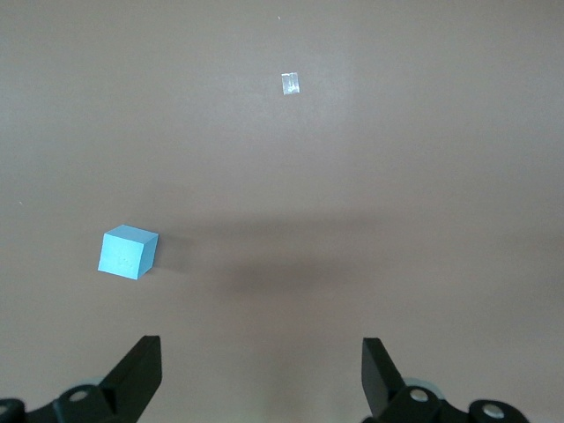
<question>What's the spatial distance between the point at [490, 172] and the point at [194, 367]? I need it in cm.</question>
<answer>Approximately 60.4 cm</answer>
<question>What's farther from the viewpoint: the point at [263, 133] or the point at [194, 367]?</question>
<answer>The point at [194, 367]</answer>
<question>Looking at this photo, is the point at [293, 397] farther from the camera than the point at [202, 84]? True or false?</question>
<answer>True</answer>
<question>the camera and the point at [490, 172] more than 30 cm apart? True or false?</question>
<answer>True</answer>
